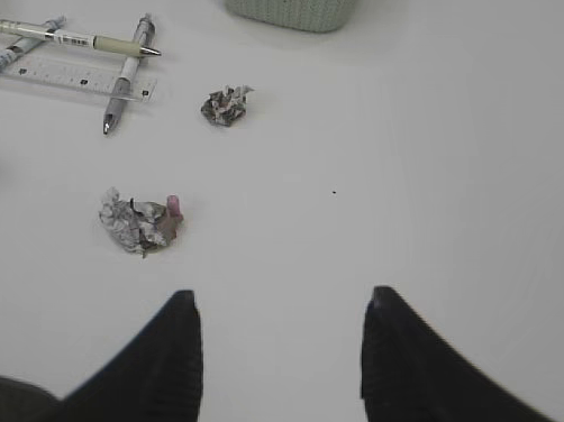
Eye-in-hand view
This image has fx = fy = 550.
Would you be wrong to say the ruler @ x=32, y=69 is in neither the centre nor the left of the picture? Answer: Yes
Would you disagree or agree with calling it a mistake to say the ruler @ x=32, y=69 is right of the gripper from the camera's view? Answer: Agree
